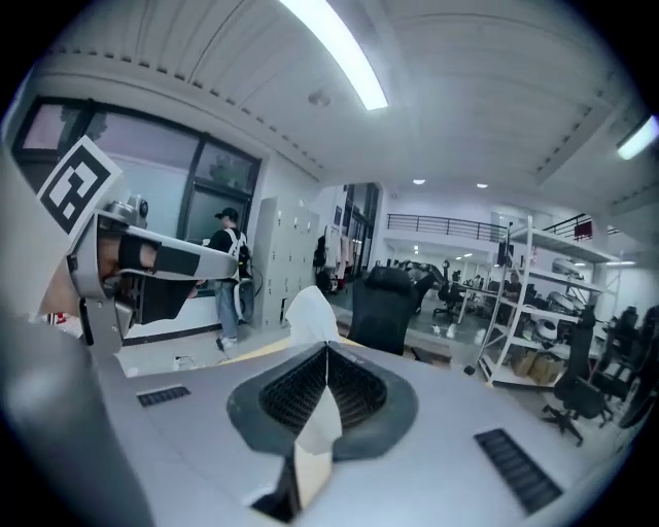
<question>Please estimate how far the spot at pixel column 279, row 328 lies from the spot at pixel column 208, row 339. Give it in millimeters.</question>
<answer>Around 970 mm, point to point.</answer>
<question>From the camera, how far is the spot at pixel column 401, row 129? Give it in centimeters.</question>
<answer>The camera is 141.7 cm from the spot at pixel column 401, row 129.</answer>
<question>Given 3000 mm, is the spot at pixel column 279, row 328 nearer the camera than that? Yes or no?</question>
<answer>Yes</answer>
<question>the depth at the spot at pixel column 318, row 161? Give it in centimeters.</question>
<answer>It's 249.8 cm away.</answer>
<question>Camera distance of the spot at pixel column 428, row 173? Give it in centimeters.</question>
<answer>Around 187.0 cm.</answer>
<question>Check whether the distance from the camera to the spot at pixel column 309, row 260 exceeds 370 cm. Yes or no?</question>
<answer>No</answer>
